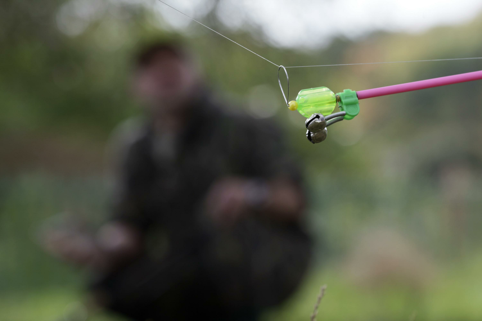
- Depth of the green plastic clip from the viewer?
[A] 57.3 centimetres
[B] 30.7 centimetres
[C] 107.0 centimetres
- B
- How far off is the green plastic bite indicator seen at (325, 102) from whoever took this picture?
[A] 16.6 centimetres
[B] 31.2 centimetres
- B
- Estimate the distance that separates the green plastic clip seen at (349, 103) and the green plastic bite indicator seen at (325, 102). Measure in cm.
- 1.5 centimetres
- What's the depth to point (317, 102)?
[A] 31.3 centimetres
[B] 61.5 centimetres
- A
